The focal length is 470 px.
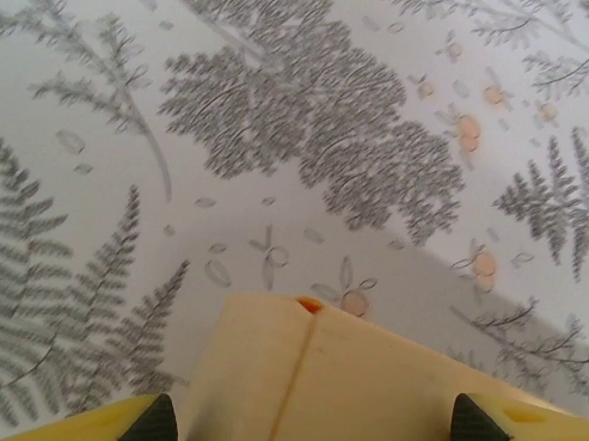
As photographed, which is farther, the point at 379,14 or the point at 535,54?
the point at 535,54

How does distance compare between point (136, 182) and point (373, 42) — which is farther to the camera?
point (373, 42)

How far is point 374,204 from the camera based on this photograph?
175 mm

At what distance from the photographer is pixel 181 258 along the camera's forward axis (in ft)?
0.478

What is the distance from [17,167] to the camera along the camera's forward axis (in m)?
0.137

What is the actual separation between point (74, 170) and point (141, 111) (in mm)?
29

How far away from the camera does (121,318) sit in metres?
0.135

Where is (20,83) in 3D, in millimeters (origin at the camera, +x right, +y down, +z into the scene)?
(-83, -41, 144)

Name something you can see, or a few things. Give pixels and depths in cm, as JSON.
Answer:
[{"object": "box", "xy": [313, 438], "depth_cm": 8.0}]

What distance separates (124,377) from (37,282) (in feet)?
0.118

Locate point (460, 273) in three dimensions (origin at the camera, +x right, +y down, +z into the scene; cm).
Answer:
(6.5, 2.1, 18.0)

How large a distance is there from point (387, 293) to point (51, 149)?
0.119 meters

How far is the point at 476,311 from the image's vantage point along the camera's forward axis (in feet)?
0.582

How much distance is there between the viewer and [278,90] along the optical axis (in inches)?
6.85

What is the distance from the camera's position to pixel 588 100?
0.234 m

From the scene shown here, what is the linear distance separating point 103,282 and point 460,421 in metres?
0.103

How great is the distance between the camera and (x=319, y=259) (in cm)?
16.1

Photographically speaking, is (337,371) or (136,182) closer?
(337,371)
